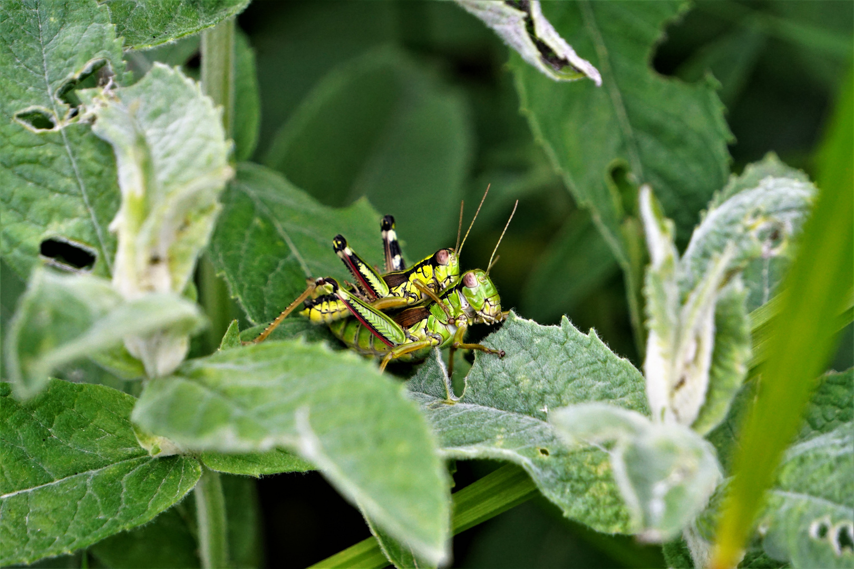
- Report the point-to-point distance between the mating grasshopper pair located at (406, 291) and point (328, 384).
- 5.9 centimetres
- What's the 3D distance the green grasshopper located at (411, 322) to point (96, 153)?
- 5.5 centimetres
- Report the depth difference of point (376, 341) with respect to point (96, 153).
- 3.5 centimetres
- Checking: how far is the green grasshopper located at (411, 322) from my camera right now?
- 14.5 centimetres
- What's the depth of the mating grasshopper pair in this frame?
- 14.8 centimetres
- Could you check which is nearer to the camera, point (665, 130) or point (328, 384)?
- point (328, 384)
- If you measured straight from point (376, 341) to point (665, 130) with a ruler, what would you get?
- 5.6 centimetres
